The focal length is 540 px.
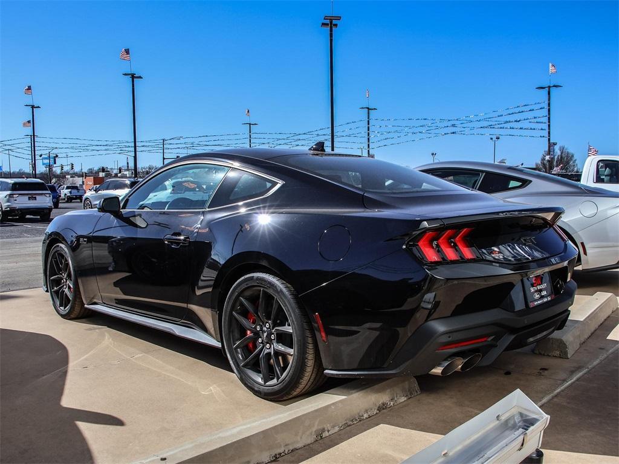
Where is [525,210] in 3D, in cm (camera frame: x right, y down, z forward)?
(114, -11, 288)

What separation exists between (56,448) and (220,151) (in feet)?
6.78

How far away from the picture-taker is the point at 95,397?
123 inches

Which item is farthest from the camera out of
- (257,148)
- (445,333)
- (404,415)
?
(257,148)

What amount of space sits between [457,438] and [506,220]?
1.22 meters

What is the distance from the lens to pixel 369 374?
2.64 metres

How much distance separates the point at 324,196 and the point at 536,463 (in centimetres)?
162

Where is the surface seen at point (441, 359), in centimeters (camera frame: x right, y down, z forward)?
(62, 59, 253)

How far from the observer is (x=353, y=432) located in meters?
2.76

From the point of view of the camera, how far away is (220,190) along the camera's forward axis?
3521 mm

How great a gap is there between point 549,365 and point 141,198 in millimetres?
3205

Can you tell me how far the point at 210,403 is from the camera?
3.07 meters

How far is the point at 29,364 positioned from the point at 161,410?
132 cm

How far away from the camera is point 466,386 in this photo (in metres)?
3.34

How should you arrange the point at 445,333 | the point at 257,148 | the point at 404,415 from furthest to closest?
the point at 257,148 → the point at 404,415 → the point at 445,333

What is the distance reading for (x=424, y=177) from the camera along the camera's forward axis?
3.69 meters

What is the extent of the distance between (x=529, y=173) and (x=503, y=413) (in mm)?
4718

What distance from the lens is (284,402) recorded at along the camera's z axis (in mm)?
3055

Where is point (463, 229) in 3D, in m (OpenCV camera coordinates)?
(0.74, -0.01, 2.60)

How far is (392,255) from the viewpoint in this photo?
2531 millimetres

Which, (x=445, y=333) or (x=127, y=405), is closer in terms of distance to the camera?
(x=445, y=333)

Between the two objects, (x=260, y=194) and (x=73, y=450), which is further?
(x=260, y=194)

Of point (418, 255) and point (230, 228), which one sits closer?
point (418, 255)
